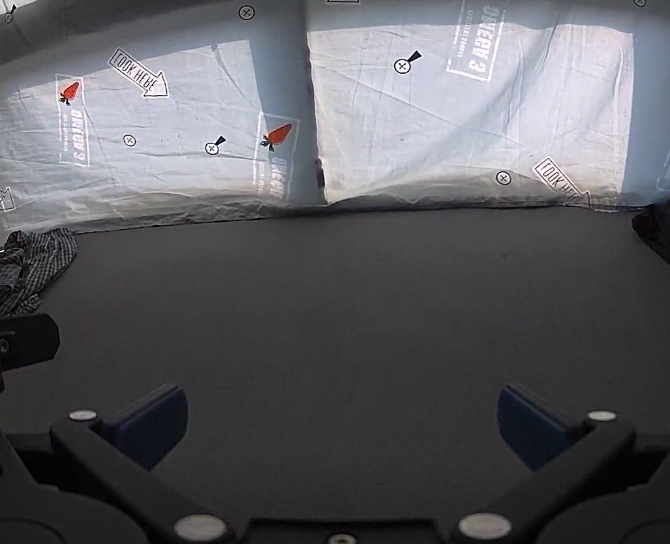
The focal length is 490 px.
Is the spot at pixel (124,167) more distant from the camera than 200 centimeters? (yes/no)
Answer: no
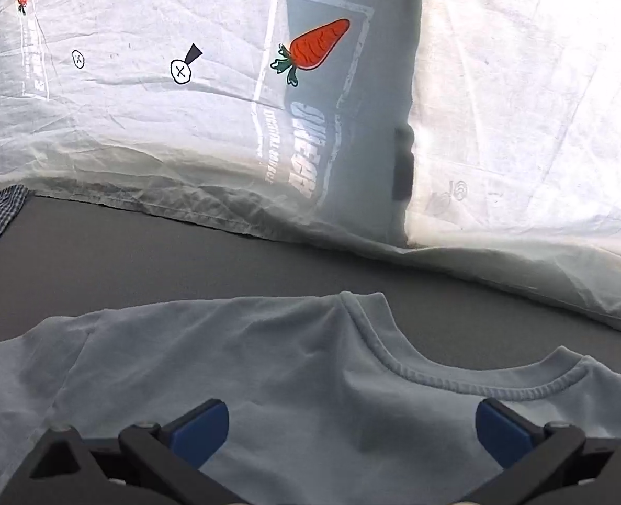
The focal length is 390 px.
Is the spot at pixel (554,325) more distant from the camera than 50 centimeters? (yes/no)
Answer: no
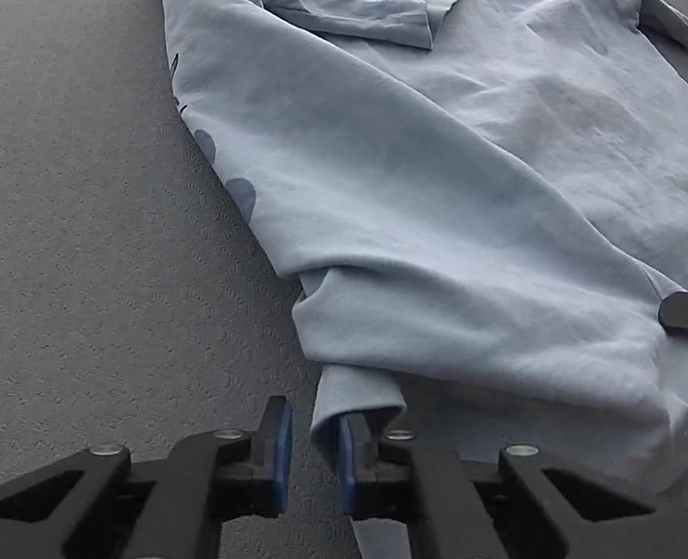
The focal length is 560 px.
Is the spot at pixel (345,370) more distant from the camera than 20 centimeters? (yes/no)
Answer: no
